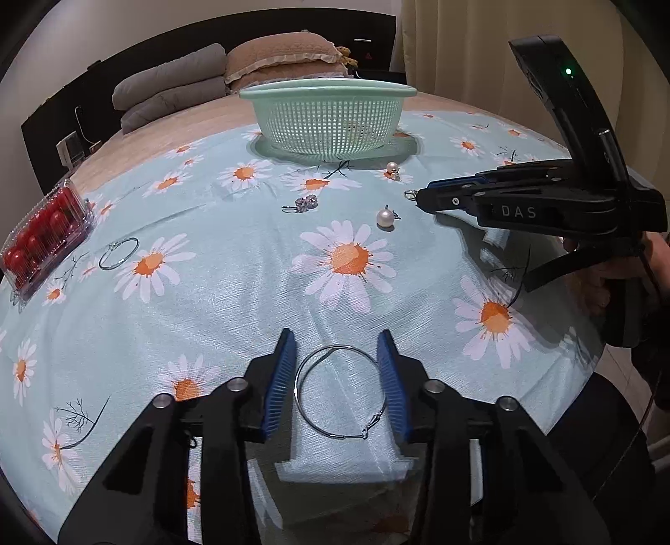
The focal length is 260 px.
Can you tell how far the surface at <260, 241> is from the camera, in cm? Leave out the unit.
15.9
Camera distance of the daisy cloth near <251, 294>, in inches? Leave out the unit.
5.2
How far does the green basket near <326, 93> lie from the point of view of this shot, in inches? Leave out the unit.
7.1
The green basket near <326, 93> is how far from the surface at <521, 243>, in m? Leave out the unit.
0.202
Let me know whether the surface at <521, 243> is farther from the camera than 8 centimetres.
yes
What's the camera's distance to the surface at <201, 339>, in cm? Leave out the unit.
11.6
